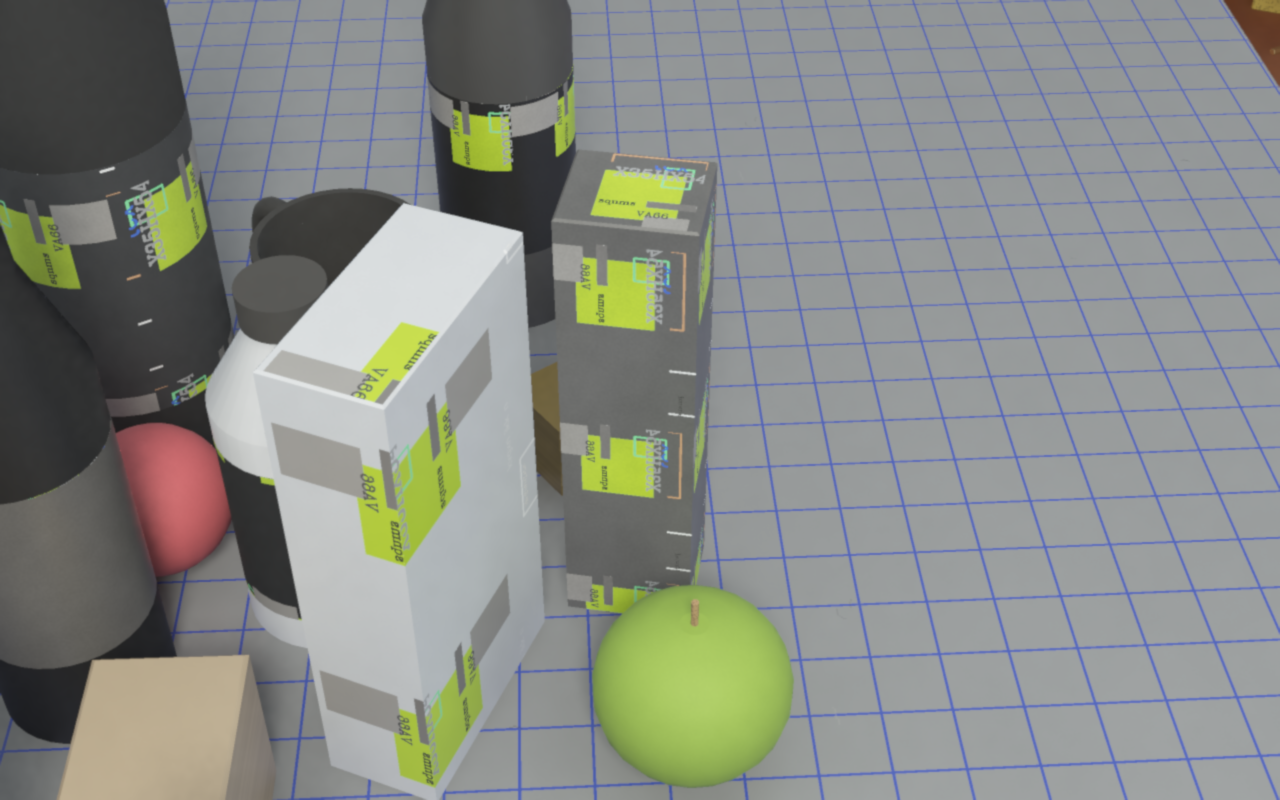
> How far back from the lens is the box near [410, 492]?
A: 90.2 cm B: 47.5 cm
B: 47.5 cm
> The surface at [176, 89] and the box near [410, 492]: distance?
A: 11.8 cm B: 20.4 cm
B: 20.4 cm
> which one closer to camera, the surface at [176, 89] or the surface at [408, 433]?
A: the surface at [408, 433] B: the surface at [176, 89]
A: the surface at [408, 433]
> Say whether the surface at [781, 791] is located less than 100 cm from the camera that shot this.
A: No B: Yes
B: Yes
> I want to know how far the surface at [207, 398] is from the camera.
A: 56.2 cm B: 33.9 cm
A: 56.2 cm
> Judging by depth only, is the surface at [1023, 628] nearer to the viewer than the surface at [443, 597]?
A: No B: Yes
A: No
